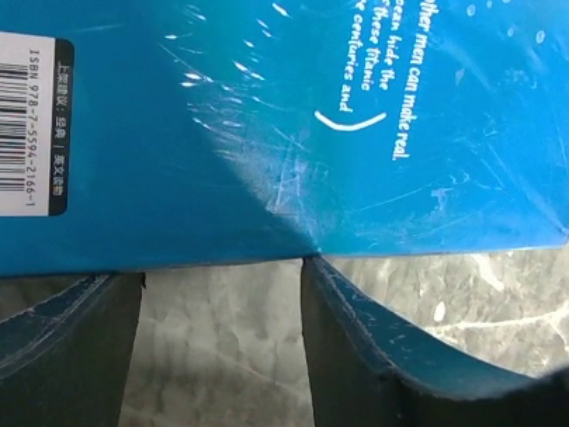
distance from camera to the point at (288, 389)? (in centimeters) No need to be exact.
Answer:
Approximately 19 centimeters.
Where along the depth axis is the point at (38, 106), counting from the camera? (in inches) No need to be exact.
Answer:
Its depth is about 4 inches.
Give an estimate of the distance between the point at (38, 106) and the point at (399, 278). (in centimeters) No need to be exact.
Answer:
It's about 14 centimeters.
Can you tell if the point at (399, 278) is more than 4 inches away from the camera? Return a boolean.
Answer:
True
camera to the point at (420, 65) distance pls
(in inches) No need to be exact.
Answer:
It's 5 inches away.
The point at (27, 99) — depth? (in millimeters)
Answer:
It's about 98 millimeters away.
